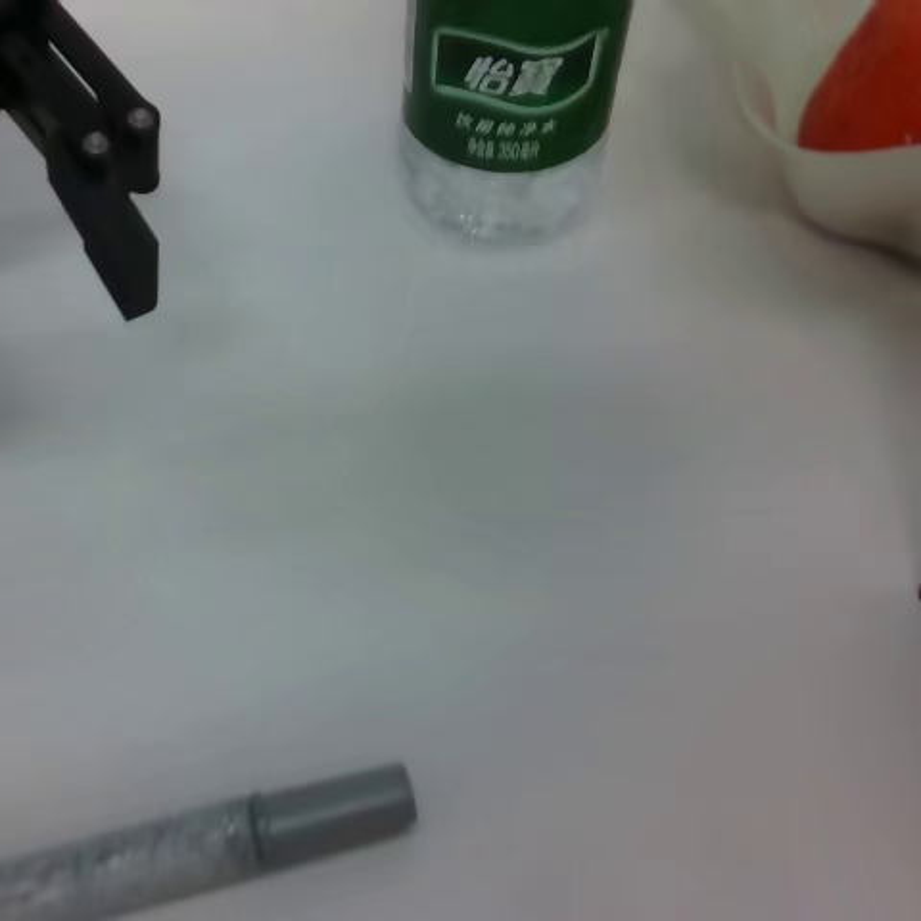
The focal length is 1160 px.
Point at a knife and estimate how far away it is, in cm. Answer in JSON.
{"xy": [137, 856], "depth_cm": 22.5}
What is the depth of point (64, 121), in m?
0.238
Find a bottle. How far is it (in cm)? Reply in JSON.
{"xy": [519, 114], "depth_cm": 30.3}
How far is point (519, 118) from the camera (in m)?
0.304
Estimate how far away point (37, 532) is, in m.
0.286
